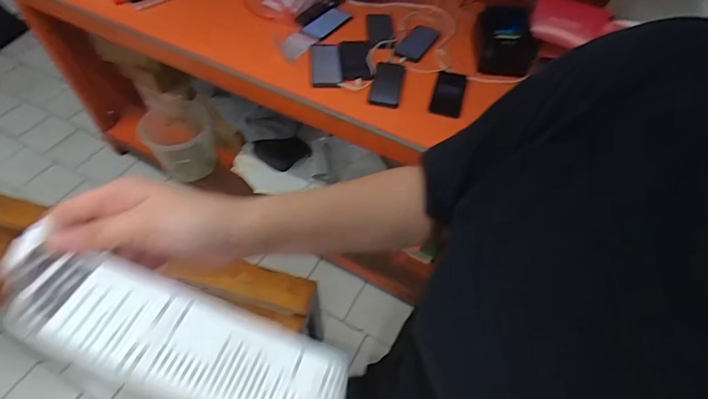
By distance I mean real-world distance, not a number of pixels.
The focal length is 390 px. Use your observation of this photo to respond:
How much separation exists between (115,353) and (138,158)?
1.785 metres

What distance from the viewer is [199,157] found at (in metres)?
1.529

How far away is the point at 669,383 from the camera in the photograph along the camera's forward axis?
0.924ft

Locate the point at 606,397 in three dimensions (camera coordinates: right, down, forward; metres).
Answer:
(0.187, 0.147, 0.292)

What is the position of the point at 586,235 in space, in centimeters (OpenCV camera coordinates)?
(18.0, 2.8, 30.6)

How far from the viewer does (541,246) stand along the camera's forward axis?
31.4cm

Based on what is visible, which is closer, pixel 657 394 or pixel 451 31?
pixel 657 394

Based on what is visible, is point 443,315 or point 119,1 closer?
point 443,315

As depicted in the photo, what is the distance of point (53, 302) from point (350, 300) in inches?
47.58

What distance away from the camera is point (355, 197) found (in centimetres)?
36.5

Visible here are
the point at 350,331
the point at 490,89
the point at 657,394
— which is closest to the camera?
the point at 657,394

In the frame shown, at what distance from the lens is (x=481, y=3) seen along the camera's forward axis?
1069 millimetres

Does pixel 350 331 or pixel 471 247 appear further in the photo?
pixel 350 331

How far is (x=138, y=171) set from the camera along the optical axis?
1.806 meters

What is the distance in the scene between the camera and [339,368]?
26.3 centimetres

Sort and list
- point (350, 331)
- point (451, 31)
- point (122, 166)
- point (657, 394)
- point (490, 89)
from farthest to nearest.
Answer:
point (122, 166) > point (350, 331) > point (451, 31) > point (490, 89) > point (657, 394)

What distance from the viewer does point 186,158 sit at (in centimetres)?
141.6

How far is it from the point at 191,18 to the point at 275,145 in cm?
49.5

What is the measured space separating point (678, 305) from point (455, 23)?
0.936 meters

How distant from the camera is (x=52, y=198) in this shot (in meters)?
1.721

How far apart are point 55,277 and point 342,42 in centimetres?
92.6

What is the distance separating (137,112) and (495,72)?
1.470 metres

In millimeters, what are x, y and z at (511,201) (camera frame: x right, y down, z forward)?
(124, 1, 311)
